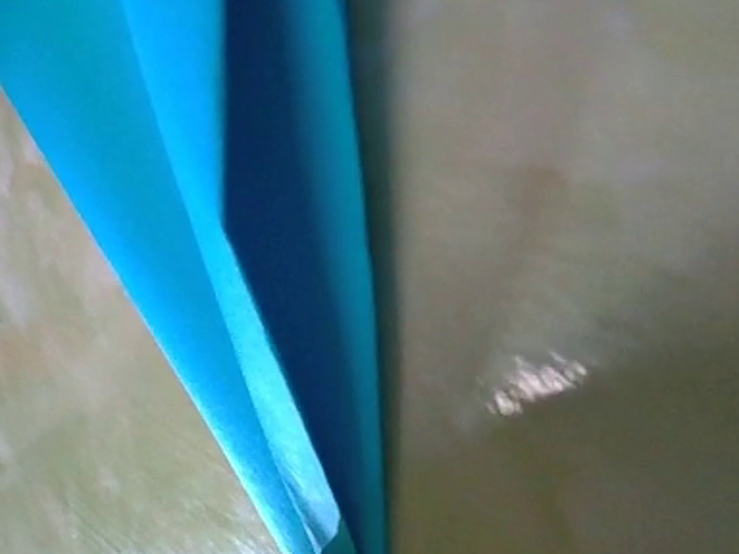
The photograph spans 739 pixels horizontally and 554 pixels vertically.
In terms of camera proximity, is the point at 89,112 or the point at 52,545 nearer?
the point at 89,112

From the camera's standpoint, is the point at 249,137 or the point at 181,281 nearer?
the point at 249,137

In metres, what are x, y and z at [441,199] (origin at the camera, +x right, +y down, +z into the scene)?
(0.006, -0.007, 0.067)

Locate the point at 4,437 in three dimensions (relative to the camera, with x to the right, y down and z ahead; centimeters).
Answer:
(-9.0, 4.0, 17.5)

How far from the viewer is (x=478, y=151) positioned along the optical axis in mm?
64

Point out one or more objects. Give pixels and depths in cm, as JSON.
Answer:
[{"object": "layered paper", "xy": [239, 191], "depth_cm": 7.8}]

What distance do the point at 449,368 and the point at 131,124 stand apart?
54mm

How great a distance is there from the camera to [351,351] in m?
0.076

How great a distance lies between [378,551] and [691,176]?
51mm

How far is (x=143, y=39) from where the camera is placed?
0.083 meters

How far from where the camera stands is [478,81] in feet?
0.204

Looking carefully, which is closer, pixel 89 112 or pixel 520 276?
pixel 520 276

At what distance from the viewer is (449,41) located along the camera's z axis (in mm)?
63

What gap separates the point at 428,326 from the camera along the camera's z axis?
7.2 centimetres

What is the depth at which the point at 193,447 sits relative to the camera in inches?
4.29

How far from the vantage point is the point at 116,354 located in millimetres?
120

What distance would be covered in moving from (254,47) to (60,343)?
86 mm
